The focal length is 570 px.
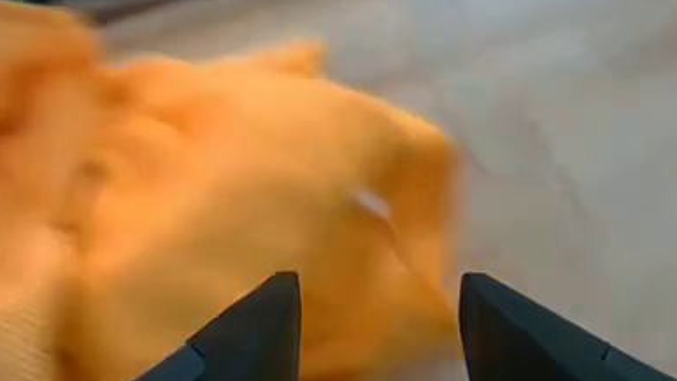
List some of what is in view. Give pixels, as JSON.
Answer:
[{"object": "orange towels", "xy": [121, 216]}]

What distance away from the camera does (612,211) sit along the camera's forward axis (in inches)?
11.54

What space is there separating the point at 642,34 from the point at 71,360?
0.344m

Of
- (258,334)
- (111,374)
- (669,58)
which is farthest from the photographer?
(669,58)

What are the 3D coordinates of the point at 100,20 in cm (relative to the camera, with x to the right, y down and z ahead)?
(-12.5, -8.9, 29.8)

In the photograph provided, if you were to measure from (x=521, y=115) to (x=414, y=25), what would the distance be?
7.7 centimetres

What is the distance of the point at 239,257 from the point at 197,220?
0.018 m

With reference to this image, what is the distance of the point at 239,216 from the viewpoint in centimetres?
18.1

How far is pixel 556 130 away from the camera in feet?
1.007

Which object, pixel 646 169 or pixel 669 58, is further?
pixel 669 58

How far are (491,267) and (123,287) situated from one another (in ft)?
0.571

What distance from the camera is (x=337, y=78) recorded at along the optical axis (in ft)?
0.992

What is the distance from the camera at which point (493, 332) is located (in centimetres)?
8.7

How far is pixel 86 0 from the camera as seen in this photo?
300 mm

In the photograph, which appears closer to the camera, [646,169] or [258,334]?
[258,334]

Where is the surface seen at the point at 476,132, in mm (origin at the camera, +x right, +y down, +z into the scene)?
(72, -30, 301)

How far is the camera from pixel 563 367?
0.222 feet

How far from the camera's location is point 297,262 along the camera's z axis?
186mm
